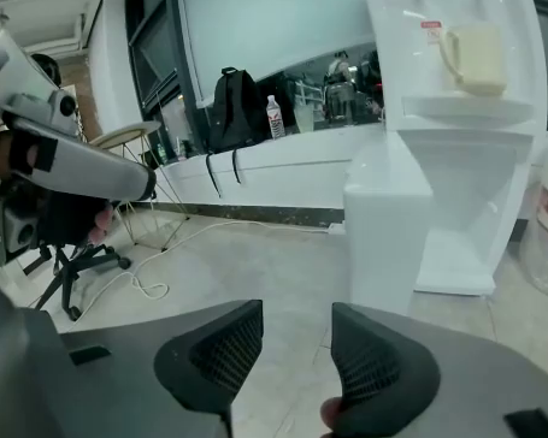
Is pixel <393, 112> nearer to the camera than pixel <333, 77>, or the other way round? Use a full sentence.
Between pixel <333, 77> and pixel <393, 112>, the one that comes first in depth is pixel <393, 112>.

Next: pixel <441, 99> or pixel <131, 235>, which is closer to the camera? Use a full sentence.
Between pixel <441, 99> and pixel <131, 235>, the one that comes first in depth is pixel <441, 99>.

does pixel <313, 231> exceed 300 mm in distance from the camera
True or false?
True

